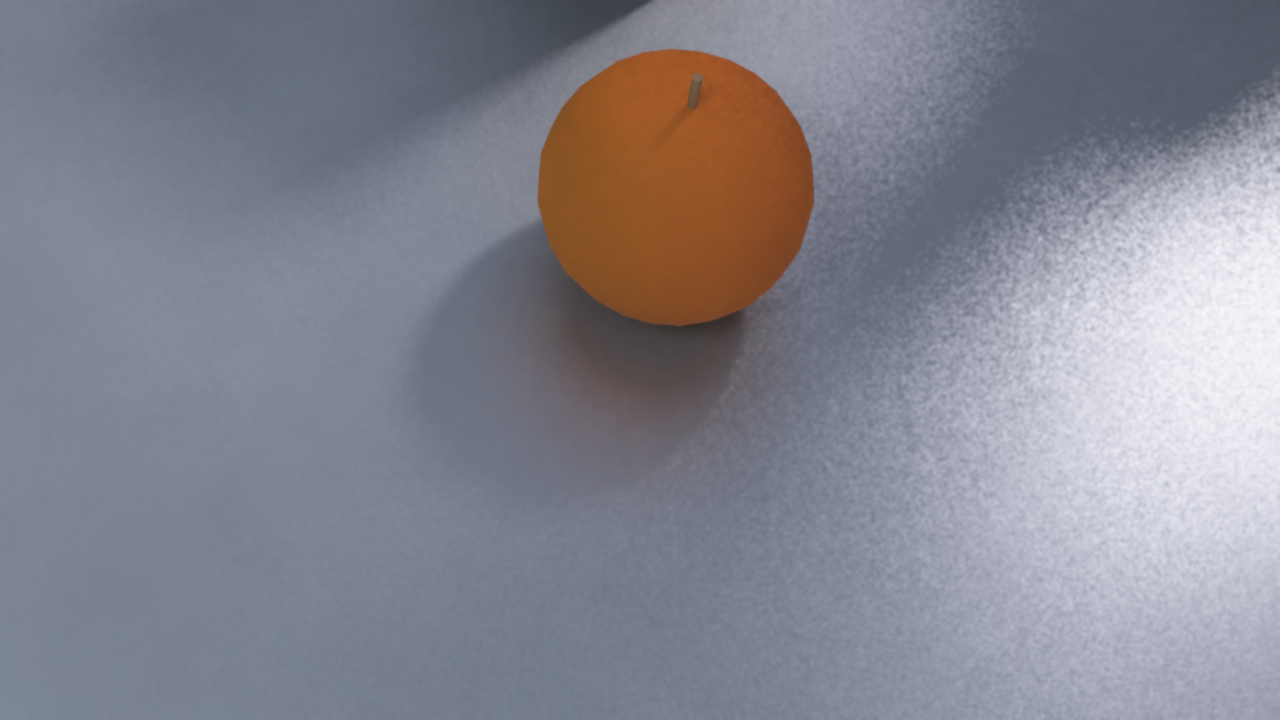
Prompt: What's the distance to the spot at pixel x=598, y=231 from the camera position?
Response: 462mm.

Prompt: Which sits closer to the camera, the spot at pixel x=1091, y=692 or the spot at pixel x=17, y=31, in this frame?
Response: The spot at pixel x=1091, y=692.

Prompt: I'd like the distance from the camera to the spot at pixel x=585, y=130.
Response: 465mm.

Prompt: camera to the spot at pixel x=581, y=311 distance pls
Response: 504mm.

Prompt: distance from the spot at pixel x=17, y=31 to the spot at pixel x=585, y=130?
Response: 176mm.

